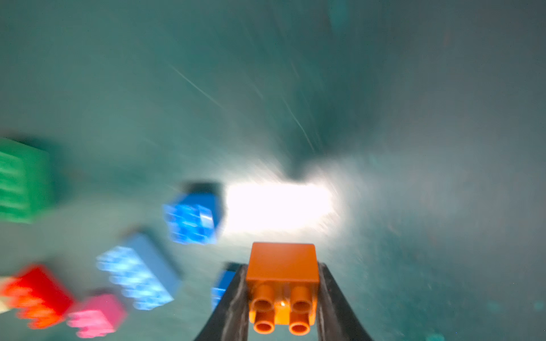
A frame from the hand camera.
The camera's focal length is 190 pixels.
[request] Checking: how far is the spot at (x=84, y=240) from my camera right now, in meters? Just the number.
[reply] 0.206
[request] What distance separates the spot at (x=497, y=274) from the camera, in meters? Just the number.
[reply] 0.159
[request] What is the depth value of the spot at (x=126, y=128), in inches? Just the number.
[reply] 6.3
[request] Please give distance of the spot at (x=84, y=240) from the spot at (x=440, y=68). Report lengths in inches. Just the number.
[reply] 13.8
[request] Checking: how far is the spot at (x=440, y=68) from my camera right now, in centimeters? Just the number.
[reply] 12.2
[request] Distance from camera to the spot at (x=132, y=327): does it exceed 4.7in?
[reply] yes
